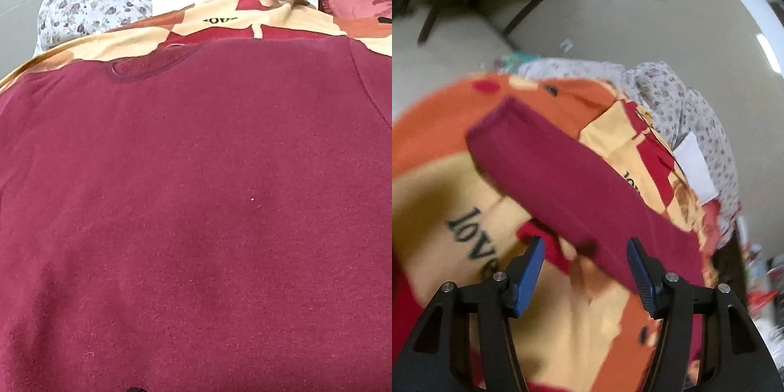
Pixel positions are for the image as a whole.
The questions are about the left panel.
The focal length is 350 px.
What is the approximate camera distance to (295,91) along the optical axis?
7.82 inches

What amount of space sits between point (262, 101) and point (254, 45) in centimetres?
7.9

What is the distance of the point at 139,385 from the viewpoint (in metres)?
0.10

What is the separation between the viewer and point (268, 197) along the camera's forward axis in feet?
0.49

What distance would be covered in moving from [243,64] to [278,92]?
0.144 ft

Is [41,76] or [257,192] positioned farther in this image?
[41,76]

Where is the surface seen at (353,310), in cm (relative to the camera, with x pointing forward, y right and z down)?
(10.5, 5.2, 3.8)

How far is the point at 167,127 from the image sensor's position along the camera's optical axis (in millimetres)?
203

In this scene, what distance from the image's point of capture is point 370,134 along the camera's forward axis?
0.17 meters

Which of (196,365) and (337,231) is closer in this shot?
(196,365)

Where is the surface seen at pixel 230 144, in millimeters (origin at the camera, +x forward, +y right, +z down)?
(179, 16, -26)

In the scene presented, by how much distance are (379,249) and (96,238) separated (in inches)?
4.89

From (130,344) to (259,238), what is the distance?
2.51 inches

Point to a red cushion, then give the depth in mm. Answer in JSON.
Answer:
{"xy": [389, 7], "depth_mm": 641}

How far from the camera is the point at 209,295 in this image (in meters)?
0.12

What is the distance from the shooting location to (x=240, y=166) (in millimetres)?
167

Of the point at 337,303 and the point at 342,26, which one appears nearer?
the point at 337,303

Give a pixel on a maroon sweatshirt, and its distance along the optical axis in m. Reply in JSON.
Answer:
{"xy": [212, 207], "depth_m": 0.155}

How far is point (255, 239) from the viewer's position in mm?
137
